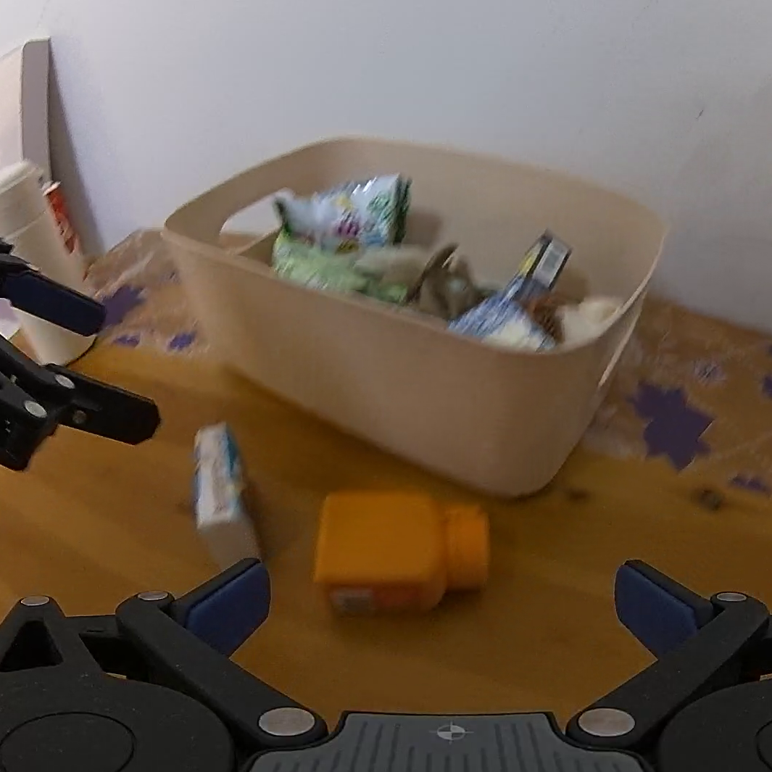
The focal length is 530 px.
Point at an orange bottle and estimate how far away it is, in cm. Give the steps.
Position in the image: (399, 558)
Endpoints: (314, 551), (489, 551)
Size in the image = 489 − 314 = 175 px
Real size ≈ 8.0 cm
Depth = focal length × real size / size in the image = 530 × 8.0 / 175 = 24.2 cm
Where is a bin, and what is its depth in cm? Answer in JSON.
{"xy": [409, 380], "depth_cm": 24.5}
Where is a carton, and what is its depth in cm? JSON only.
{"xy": [221, 493], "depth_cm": 23.9}
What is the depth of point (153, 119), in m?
0.45
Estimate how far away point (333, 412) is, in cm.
30.2
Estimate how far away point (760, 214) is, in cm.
33.8
